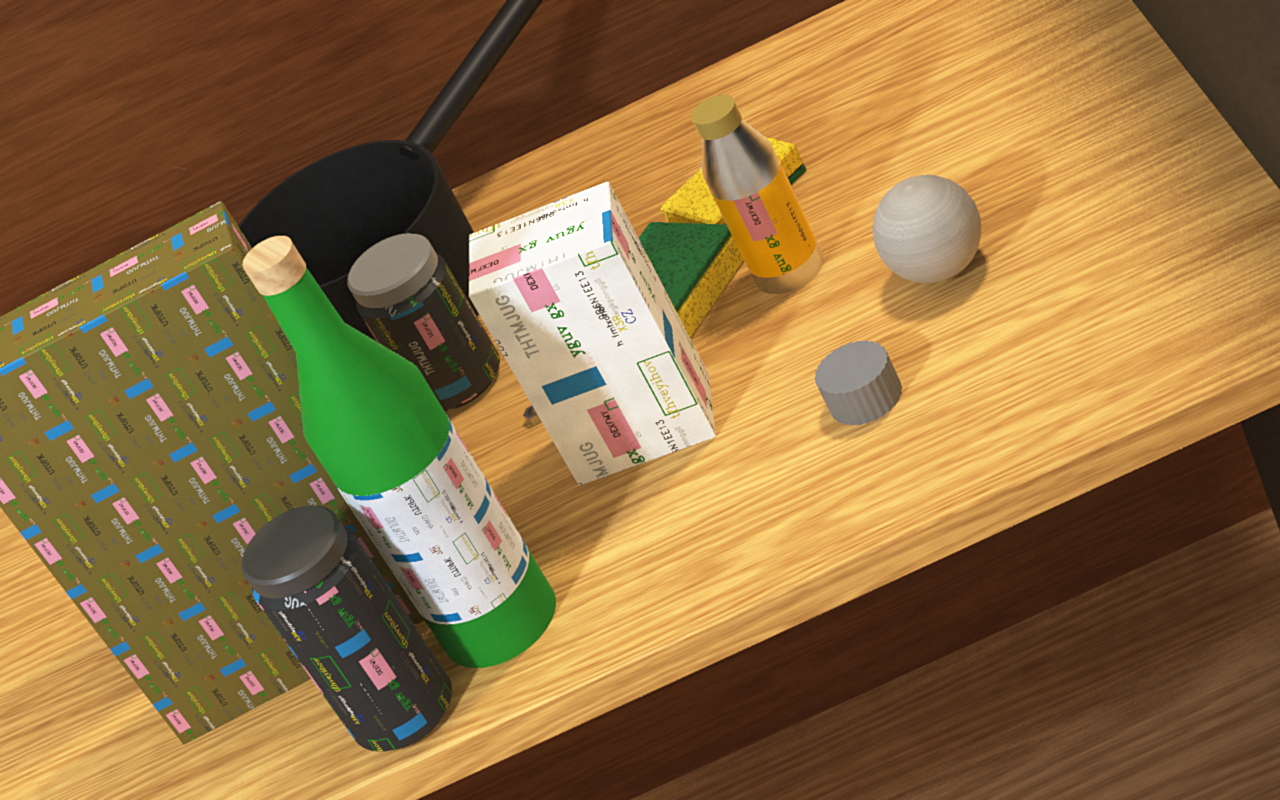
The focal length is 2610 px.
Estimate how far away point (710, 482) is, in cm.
161.8
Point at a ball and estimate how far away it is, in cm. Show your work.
Location: (926, 229)
Opposite edges: (888, 267), (965, 190)
Size in the image = √((965 - 888)² + (267 - 190)²) = 109 px
Real size ≈ 6.8 cm
Depth = focal length · real size / size in the image = 2610 · 6.8 / 109 = 162.8 cm
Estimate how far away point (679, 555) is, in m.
1.578
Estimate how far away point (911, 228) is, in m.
1.630
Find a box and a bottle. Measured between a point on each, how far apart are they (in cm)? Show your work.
Box: at (591, 334), depth ≈ 159.4 cm
Bottle: at (406, 474), depth ≈ 148.0 cm
Gap across the image ≈ 13.2 cm
Depth gap = 159.4 - 148.0 = 11.4 cm
Total distance = √(gap across the image² + depth gap²) = √(13.2² + 11.4²) = 17.4 cm
